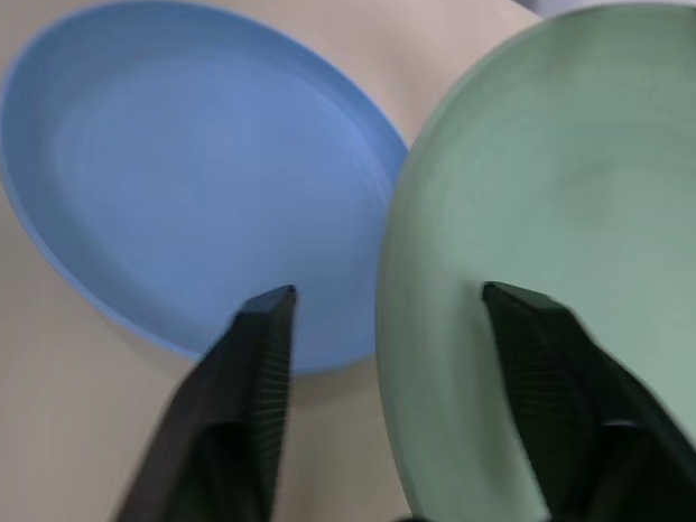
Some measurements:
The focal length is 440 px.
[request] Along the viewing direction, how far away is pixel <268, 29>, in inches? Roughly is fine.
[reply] 9
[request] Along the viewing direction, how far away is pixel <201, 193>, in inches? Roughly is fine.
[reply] 7
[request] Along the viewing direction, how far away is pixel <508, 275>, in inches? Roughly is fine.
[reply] 5
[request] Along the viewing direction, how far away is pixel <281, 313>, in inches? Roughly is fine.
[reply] 3
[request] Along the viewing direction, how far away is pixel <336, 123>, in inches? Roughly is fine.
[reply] 10
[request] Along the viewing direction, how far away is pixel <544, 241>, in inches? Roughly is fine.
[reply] 5
